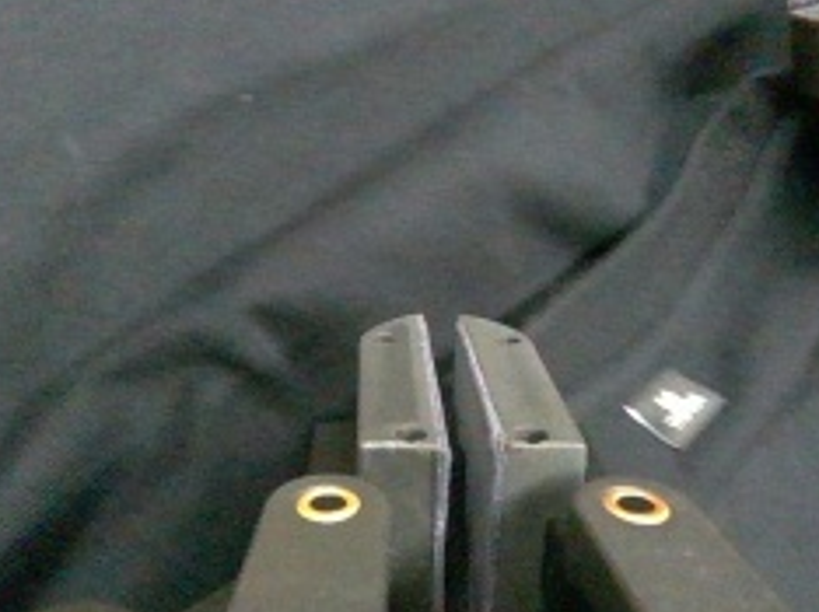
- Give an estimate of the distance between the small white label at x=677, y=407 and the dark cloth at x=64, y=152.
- 14.6 centimeters.
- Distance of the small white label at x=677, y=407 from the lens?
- 17.3 centimeters.
